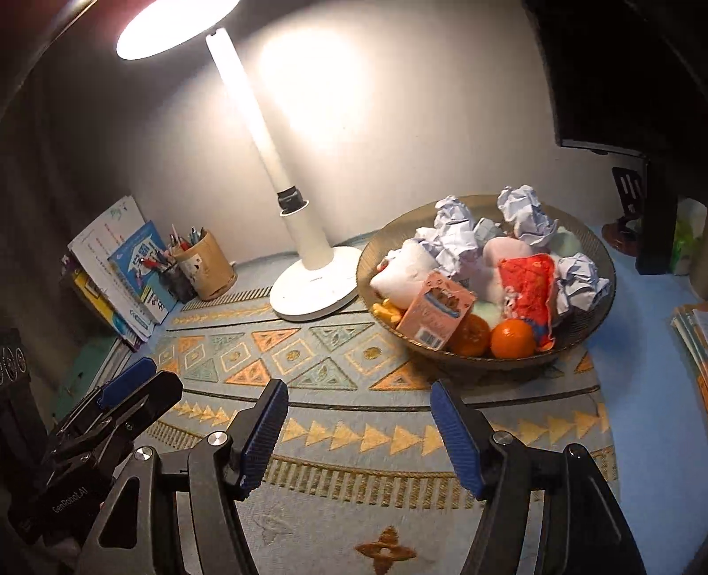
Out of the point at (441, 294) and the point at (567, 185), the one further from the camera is the point at (567, 185).
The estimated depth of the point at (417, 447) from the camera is 201 millimetres.
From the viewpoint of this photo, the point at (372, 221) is 431 millimetres away.
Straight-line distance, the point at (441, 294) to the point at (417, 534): 185 millimetres.
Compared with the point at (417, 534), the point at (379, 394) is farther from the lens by 102 millimetres.
